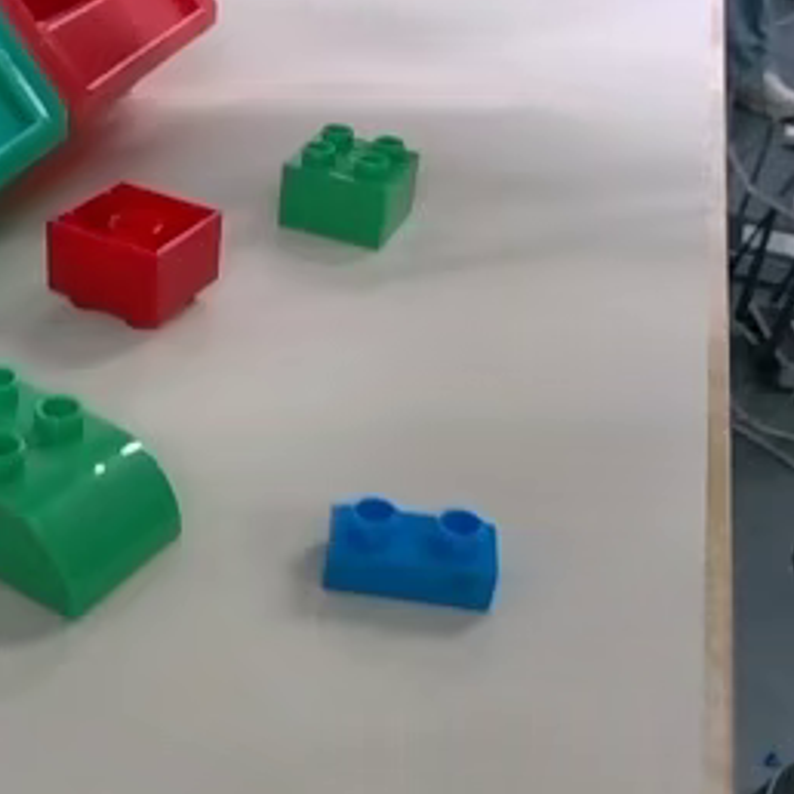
Q: Let's figure out how wide the small blue block located at (389, 552) is.
A: ~1.6 cm
Q: how wide would u say the green brick located at (349, 189) is
A: ~3.9 cm
Q: From the camera's point of view, is the small blue block located at (389, 552) or the green brick located at (349, 189) farther away?
A: the green brick
Q: What's the real length of the small blue block located at (389, 552), longest dimension?
A: ~3.0 cm
Q: How far apart are the small blue block located at (389, 552) and the green brick located at (349, 189) in real space, point to point?
A: ~15.1 cm
